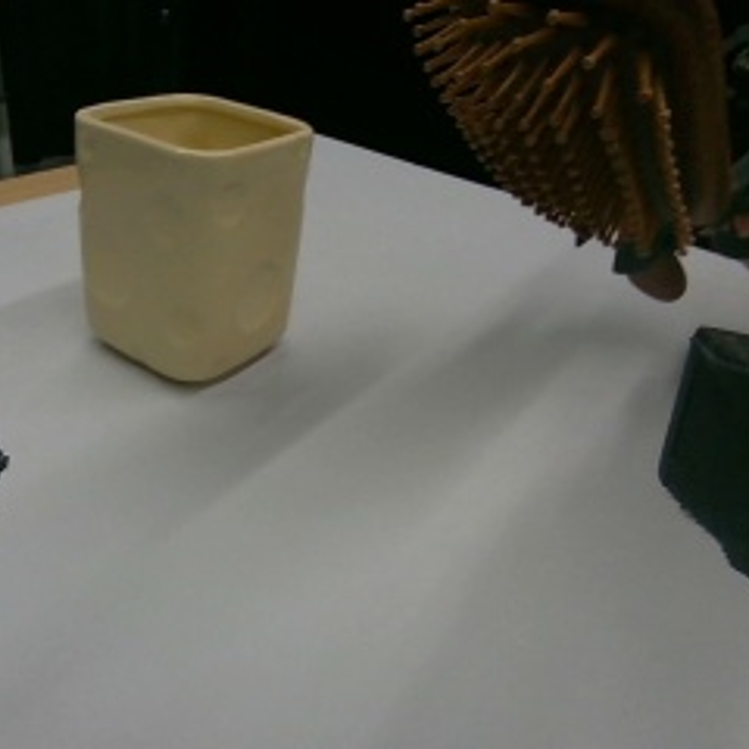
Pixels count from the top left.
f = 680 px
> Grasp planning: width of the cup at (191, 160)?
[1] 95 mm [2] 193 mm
1
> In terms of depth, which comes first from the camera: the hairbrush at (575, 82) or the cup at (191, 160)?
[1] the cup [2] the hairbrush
2
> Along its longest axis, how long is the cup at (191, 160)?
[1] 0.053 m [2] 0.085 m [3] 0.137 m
3
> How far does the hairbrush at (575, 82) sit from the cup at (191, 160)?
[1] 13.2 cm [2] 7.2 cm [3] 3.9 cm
1
